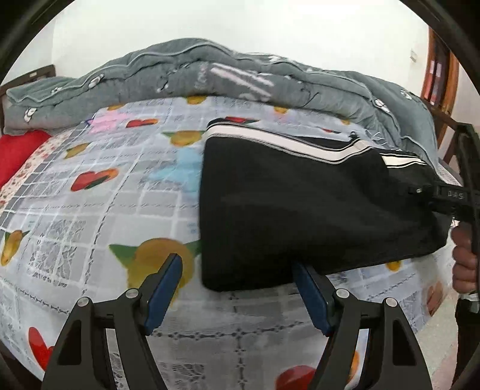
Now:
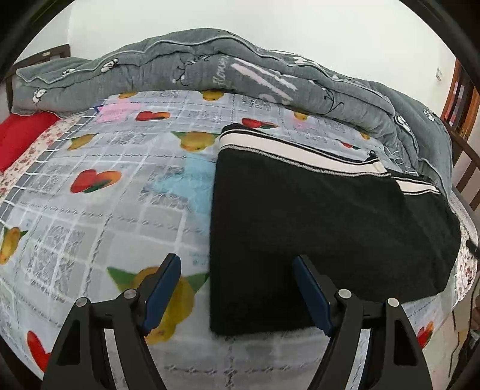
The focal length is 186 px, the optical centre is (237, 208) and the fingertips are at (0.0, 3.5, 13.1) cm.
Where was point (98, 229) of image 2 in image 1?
[99, 216]
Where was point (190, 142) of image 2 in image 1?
[180, 139]
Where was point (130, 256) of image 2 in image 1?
[131, 233]
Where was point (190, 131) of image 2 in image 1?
[179, 131]
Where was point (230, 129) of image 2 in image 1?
[214, 123]
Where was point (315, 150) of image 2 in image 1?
[297, 138]
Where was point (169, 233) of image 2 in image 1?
[166, 210]
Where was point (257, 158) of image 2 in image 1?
[240, 143]
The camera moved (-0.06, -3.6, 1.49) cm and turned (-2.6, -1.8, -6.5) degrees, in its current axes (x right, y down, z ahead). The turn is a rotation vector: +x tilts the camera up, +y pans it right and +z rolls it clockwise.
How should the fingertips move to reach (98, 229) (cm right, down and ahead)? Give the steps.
Match in image 1: (99, 216)
Lens distortion: too large to triangulate
Estimated depth ≈ 14.4 cm
Right of the camera ≈ -13.7 cm
Down from the camera ≈ 2.1 cm
From the fingertips = (right, down, depth) − fingertips = (-13.7, 2.1, 14.4) − (0.0, 3.5, 13.1) = (-13.7, -1.4, 1.3) cm
Would closing now pinch that exact spot? no
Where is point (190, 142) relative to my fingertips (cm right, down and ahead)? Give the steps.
Match in image 1: (180, 139)
Lens distortion: too large to triangulate
Estimated depth ≈ 27.0 cm
Right of the camera ≈ -7.2 cm
Down from the camera ≈ -10.2 cm
From the fingertips = (right, down, depth) − fingertips = (-7.2, -10.2, 27.0) − (0.0, 3.5, 13.1) = (-7.2, -13.7, 13.9) cm
Would closing now pinch that exact spot? no
